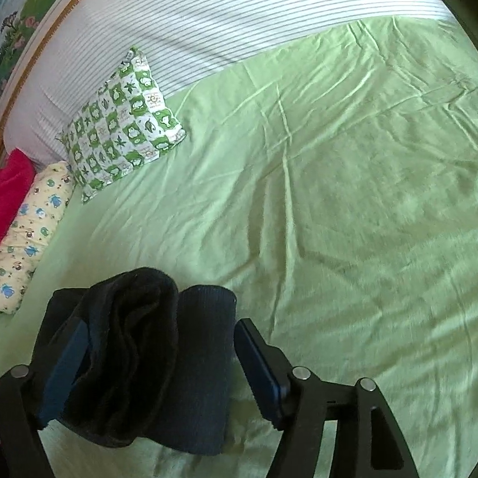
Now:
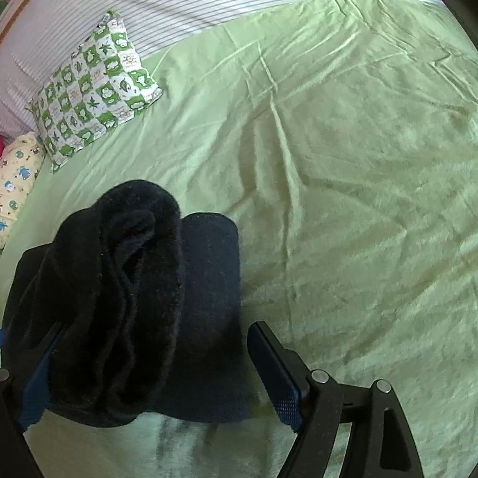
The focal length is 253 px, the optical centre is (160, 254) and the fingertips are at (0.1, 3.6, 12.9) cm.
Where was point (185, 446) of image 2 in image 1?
[177, 467]
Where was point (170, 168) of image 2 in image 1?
[188, 220]
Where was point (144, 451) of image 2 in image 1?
[144, 468]
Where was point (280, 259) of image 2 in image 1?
[267, 327]
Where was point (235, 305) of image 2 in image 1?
[222, 365]
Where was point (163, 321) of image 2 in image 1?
[157, 376]
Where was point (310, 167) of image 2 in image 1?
[308, 239]
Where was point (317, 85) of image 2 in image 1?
[328, 140]
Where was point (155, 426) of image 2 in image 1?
[155, 449]
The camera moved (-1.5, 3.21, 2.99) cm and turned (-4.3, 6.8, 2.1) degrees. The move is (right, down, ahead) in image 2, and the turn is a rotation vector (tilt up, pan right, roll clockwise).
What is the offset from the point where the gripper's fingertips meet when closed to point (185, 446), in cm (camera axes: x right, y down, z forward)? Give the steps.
In image 1: (177, 467)
Lens distortion: large, but it has little effect on this depth
With the camera's turn undone = (177, 467) rotated by (4.3, -6.8, -2.1) degrees = (154, 436)
Disparity in x = 154 - 185 = -31 px
Pixels from centre = 154 - 160 = -6 px
Depth = (focal length * move right - pixels from centre * move ahead) / disparity = (253 * (-1.5) - (-6) * 2.99) / (-31) = (-379.5 - (-17.94)) / (-31) = -361.56 / (-31) = 11.7 cm
Right of the camera ~ 1.5 cm
Down from the camera ~ 11.3 cm
Offset = (right, down, depth) - fingertips = (1.5, 11.3, 11.7) - (0.1, 3.6, 12.9) = (1.4, 7.7, -1.2) cm
Between the fingers? no
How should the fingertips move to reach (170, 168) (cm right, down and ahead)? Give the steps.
In image 1: (188, 220)
Lens distortion: too large to triangulate
Depth ~ 27.2 cm
Right of the camera ~ 1.1 cm
Down from the camera ~ -9.7 cm
Offset = (right, down, depth) - fingertips = (1.1, -9.7, 27.2) - (0.1, 3.6, 12.9) = (1.0, -13.3, 14.3) cm
Between the fingers? no
